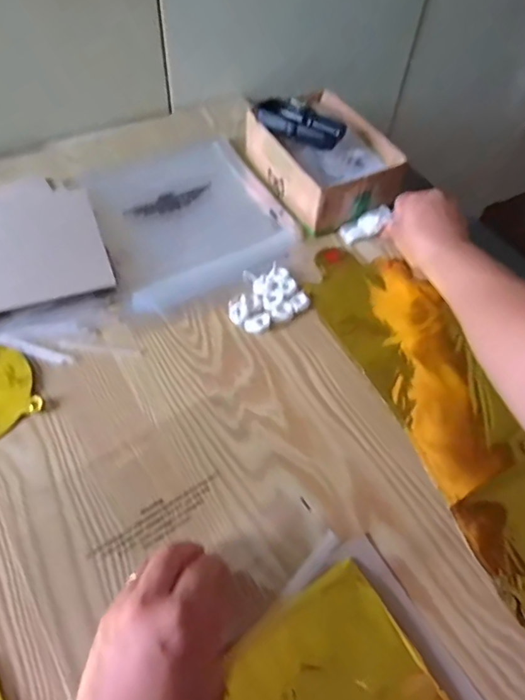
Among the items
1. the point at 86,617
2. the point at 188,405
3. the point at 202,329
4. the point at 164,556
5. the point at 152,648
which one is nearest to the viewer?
the point at 152,648

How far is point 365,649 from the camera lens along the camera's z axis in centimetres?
34.1

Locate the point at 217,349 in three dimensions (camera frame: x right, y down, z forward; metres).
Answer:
(-0.045, -0.001, 0.484)

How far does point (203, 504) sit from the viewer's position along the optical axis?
39.6cm

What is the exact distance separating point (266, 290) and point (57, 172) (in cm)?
32.9

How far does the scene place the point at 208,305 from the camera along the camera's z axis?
51.5 centimetres

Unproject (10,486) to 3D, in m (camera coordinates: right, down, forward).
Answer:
(-0.202, 0.109, 0.399)

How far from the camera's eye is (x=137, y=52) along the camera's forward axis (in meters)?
0.691

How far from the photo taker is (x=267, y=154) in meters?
0.607

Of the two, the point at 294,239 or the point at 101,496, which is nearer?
the point at 101,496

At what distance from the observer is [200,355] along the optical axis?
0.481 m

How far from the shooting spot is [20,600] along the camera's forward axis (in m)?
0.353

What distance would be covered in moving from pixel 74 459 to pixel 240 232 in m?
0.312

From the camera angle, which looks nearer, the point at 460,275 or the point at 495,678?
the point at 495,678

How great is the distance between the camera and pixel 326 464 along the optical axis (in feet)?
1.381

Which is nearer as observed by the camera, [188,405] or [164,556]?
[164,556]

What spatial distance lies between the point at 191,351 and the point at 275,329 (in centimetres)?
8.8

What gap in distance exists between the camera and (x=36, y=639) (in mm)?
340

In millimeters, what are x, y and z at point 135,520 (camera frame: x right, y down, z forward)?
(-99, 133, 387)

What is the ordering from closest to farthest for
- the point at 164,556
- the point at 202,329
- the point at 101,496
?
the point at 164,556 < the point at 101,496 < the point at 202,329

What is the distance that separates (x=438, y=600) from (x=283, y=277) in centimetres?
33.2

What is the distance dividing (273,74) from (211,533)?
1.104m

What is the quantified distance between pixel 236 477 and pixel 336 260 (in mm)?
281
